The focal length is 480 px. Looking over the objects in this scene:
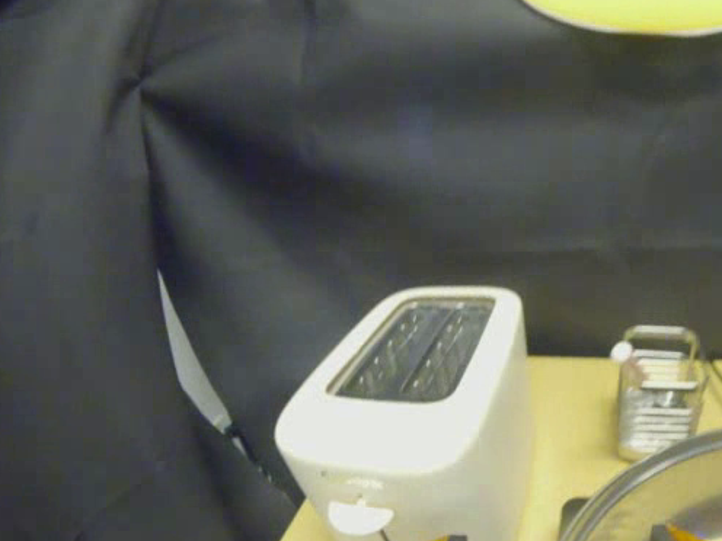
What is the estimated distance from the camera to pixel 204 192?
2.031 ft

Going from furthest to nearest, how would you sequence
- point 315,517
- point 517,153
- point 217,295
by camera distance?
1. point 217,295
2. point 517,153
3. point 315,517

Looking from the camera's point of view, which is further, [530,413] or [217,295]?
[217,295]

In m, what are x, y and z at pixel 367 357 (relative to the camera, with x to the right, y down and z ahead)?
(0.003, 0.061, 0.290)

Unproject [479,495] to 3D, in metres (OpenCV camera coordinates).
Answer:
(0.055, 0.133, 0.212)

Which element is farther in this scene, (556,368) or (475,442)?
(556,368)

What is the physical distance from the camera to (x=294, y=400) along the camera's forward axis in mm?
251

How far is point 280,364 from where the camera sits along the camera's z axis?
708 mm

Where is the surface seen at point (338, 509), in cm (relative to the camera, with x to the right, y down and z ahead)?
(-2.1, 13.3, 21.0)

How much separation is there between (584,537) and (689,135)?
1.482 ft

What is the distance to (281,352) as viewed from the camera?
0.695 metres

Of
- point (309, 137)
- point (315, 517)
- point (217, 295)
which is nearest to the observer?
point (315, 517)

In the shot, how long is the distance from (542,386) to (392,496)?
34.6 centimetres

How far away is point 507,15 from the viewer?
418 mm

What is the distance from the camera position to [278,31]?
0.513 meters

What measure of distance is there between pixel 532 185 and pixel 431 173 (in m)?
0.112

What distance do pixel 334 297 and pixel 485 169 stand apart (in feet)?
0.883

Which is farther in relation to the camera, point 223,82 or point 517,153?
point 223,82

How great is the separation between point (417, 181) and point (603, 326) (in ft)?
0.979

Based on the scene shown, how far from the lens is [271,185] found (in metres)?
0.583

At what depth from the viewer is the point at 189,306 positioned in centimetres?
72.1

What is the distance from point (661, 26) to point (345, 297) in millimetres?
525

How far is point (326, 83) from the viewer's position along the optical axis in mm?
514
